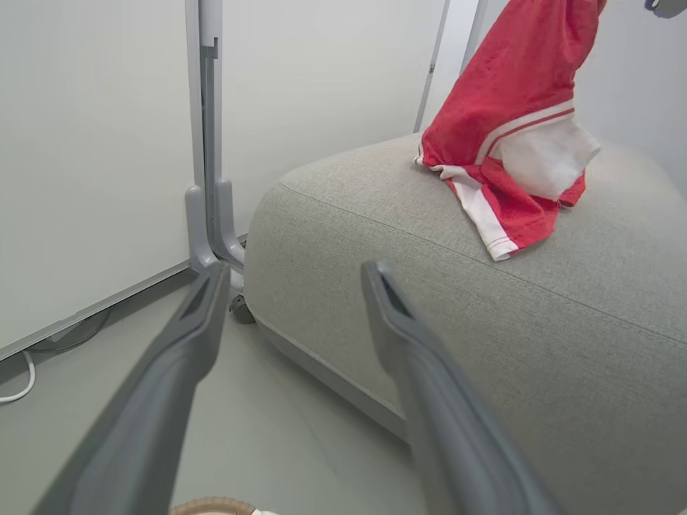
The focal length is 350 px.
Prompt: Taking depth into account, what's the distance between point <338, 342> and point <200, 185>?
Response: About 17.3 inches.

Prompt: Work out how much farther point <457, 199> lies from the camera than point <531, 230> does.
Response: About 2.7 inches.

Prompt: Say the depth of point <290, 231>.
Response: About 17.8 inches.

